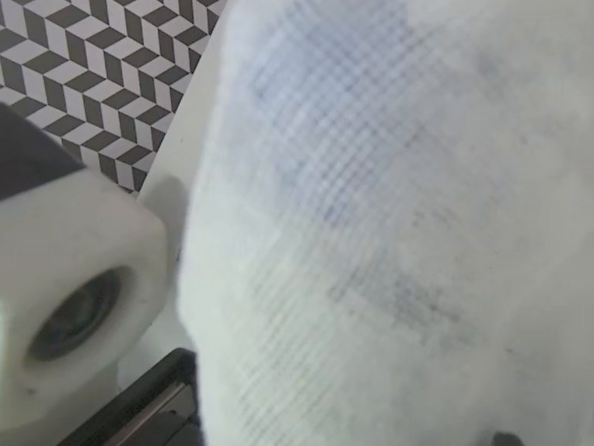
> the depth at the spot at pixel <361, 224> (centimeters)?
about 6.2 cm
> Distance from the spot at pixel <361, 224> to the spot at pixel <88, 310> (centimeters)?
about 5.3 cm
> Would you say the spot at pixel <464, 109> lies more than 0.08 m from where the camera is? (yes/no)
no
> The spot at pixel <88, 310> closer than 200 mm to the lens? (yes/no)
yes
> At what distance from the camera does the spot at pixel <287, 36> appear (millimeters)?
about 59 mm
